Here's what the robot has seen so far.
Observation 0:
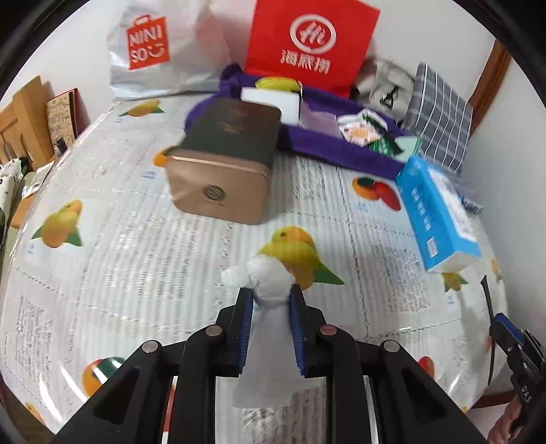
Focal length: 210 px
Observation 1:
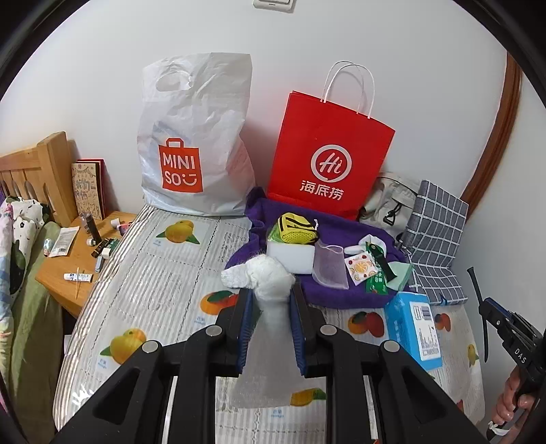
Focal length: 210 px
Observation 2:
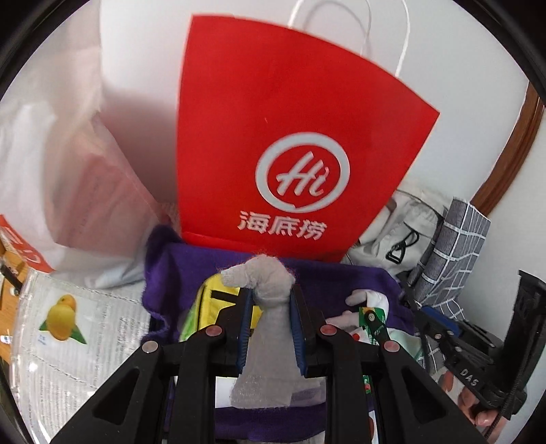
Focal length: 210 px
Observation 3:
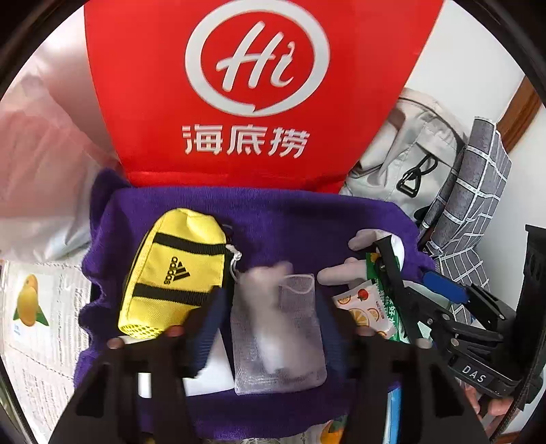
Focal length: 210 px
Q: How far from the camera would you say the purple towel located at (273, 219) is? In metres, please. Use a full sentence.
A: The camera depth at the purple towel located at (273, 219) is 0.212 m.
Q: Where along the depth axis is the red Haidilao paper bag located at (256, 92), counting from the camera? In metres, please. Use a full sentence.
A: In this image, the depth of the red Haidilao paper bag located at (256, 92) is roughly 0.111 m.
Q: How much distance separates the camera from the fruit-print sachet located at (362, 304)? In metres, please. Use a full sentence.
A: The camera depth at the fruit-print sachet located at (362, 304) is 0.174 m.
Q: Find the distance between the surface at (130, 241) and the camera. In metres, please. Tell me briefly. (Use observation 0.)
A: The camera depth at the surface at (130, 241) is 0.154 m.
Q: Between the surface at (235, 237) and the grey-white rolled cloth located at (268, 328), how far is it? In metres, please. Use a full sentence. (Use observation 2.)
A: The distance from the grey-white rolled cloth located at (268, 328) to the surface at (235, 237) is 0.140 m.
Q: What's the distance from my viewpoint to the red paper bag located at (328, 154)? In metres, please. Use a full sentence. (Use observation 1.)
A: Seen from the camera, the red paper bag located at (328, 154) lies at a depth of 0.380 m.
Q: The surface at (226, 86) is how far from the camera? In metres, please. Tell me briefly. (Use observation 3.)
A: The depth of the surface at (226, 86) is 0.104 m.
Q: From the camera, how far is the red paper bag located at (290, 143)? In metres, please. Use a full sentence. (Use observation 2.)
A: The red paper bag located at (290, 143) appears at a camera distance of 0.154 m.
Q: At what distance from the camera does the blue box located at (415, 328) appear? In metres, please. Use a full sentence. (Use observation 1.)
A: In camera coordinates, the blue box located at (415, 328) has a depth of 0.267 m.
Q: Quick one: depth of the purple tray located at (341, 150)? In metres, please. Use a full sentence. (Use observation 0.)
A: The purple tray located at (341, 150) is at a depth of 0.239 m.
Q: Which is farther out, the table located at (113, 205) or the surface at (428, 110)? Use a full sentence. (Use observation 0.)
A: Between the table located at (113, 205) and the surface at (428, 110), the one lying at greater depth is the surface at (428, 110).
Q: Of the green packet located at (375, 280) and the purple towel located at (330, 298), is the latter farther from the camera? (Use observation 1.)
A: no
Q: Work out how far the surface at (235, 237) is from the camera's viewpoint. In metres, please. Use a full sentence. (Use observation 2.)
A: In camera coordinates, the surface at (235, 237) has a depth of 0.238 m.
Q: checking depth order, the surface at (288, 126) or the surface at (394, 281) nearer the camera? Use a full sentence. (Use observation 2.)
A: Measured from the camera, the closer of the surface at (288, 126) and the surface at (394, 281) is the surface at (288, 126).
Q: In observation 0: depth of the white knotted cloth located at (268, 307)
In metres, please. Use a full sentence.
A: The z-distance from the camera to the white knotted cloth located at (268, 307) is 0.112 m.
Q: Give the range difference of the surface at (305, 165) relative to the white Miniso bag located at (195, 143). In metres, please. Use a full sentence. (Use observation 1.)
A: The offset in depth of the surface at (305, 165) relative to the white Miniso bag located at (195, 143) is 0.112 m.
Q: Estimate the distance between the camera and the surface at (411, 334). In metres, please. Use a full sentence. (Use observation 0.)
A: Relative to the camera, the surface at (411, 334) sits at a depth of 0.157 m.
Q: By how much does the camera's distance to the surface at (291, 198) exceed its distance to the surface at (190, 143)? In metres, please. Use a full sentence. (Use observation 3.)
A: From the camera, the surface at (291, 198) is more distant than the surface at (190, 143) by 0.062 m.
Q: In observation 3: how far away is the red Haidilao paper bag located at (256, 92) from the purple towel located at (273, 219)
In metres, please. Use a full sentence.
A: The distance separating the purple towel located at (273, 219) and the red Haidilao paper bag located at (256, 92) is roughly 0.126 m.
